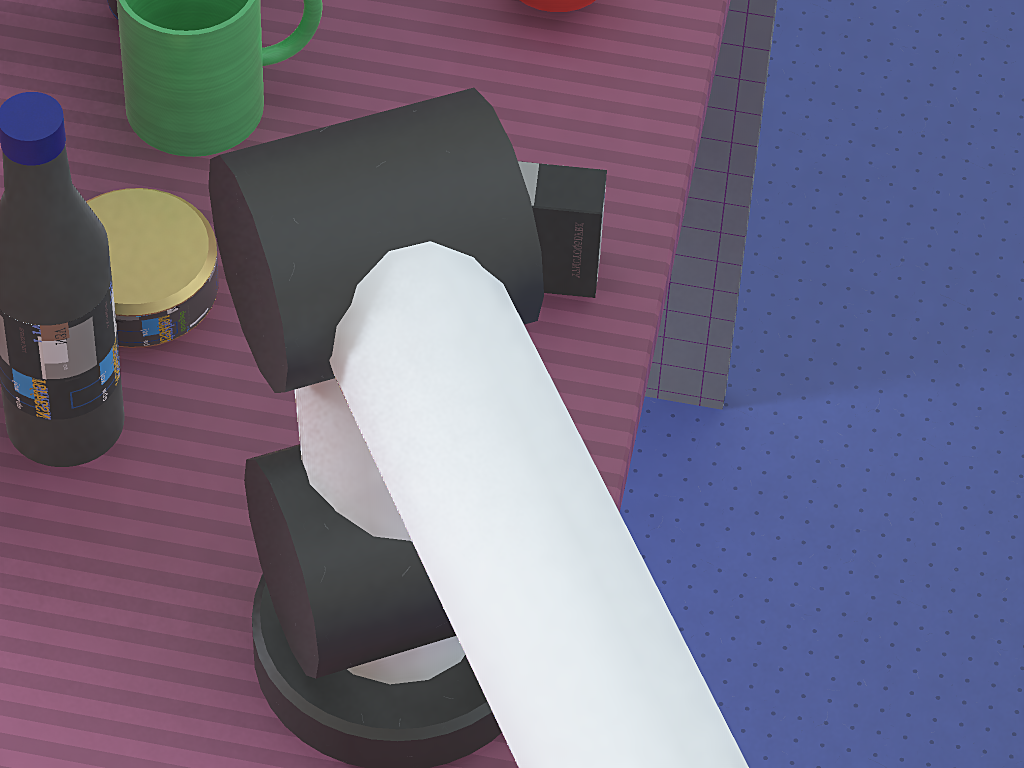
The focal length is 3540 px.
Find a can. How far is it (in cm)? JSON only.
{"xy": [157, 264], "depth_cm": 181.7}
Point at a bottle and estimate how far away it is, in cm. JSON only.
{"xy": [53, 297], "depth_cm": 167.3}
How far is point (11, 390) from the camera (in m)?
1.74
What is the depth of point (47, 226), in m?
1.65
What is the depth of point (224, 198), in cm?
150.7
